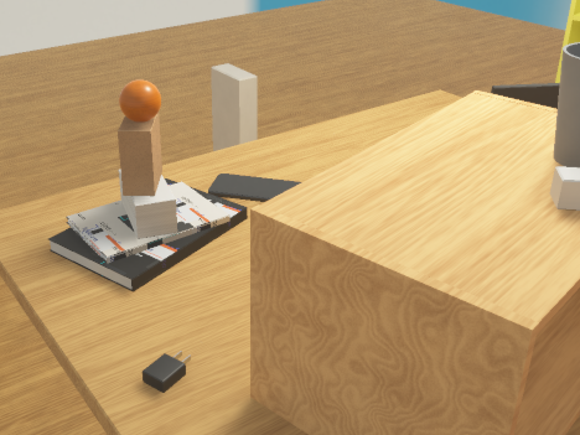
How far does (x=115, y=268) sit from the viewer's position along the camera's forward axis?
950 millimetres

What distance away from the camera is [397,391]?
2.085 feet

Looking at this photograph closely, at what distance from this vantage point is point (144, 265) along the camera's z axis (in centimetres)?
95.8

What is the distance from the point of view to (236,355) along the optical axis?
33.01 inches

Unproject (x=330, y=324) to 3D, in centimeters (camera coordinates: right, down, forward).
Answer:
(3.5, 9.4, 65.8)

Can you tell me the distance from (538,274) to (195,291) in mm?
476

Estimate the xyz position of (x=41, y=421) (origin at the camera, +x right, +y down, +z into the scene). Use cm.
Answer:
(-67.2, 55.4, 194.0)

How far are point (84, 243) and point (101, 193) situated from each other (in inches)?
7.54

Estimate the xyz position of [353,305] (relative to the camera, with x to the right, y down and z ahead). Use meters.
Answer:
(0.053, 0.075, 0.631)

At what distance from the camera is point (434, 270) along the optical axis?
1.939ft

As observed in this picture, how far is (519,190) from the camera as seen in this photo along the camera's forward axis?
2.361 ft

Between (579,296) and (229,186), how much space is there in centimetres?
53.9

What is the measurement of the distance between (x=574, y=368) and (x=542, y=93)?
0.372m

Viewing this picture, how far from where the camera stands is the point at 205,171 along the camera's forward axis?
1.260 metres

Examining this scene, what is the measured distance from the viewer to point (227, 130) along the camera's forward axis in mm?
2129

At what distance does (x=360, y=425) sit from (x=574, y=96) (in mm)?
375

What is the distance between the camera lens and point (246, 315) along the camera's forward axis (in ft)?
2.968
